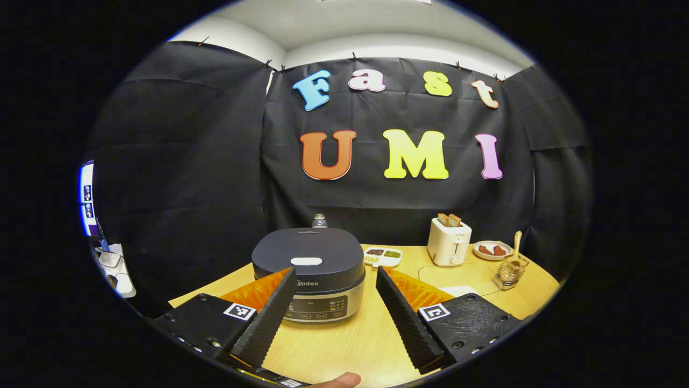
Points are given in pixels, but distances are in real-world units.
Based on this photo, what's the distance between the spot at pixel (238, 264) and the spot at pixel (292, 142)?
Approximately 34.8in.
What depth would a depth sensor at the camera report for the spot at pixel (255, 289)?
Approximately 3.6in.
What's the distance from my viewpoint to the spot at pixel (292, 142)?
Roughly 37.0in from the viewpoint.
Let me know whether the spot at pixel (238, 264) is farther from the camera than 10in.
yes
